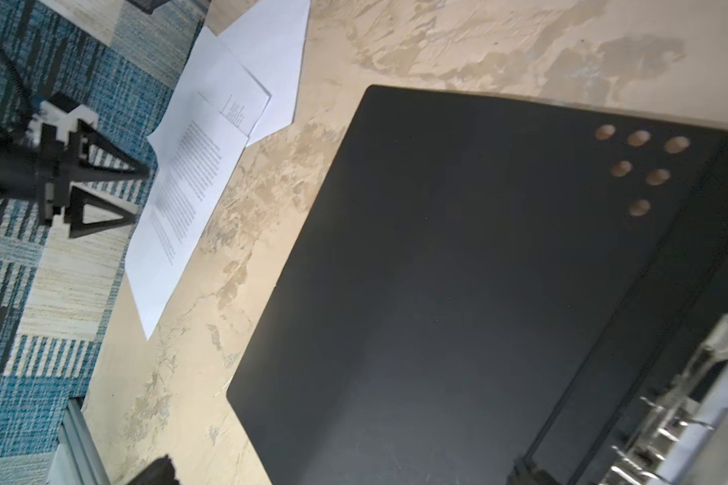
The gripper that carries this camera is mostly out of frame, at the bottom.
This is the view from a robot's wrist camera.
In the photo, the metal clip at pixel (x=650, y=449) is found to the right of the gripper.
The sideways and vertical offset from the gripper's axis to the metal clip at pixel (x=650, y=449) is 13cm right and 4cm down.
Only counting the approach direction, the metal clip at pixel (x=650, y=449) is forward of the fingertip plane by 4cm.
